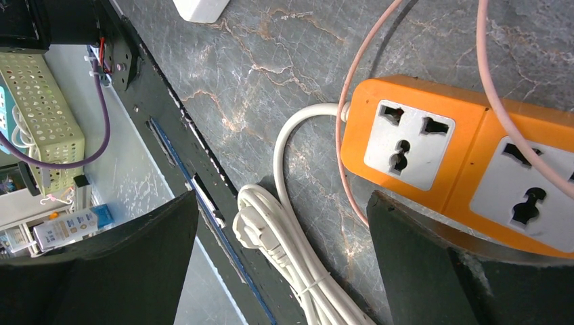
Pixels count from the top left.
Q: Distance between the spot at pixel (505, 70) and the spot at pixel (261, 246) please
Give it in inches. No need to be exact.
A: It's about 8 inches.
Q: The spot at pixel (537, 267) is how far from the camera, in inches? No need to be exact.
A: It's about 2 inches away.
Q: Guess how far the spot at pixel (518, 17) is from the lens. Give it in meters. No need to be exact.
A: The camera is 0.12 meters from the spot at pixel (518, 17).
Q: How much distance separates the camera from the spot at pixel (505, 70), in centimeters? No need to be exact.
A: Approximately 12 centimeters.
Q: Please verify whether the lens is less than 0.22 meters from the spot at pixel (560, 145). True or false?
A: true
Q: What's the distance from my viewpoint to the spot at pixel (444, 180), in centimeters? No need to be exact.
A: The camera is 12 centimeters from the spot at pixel (444, 180).
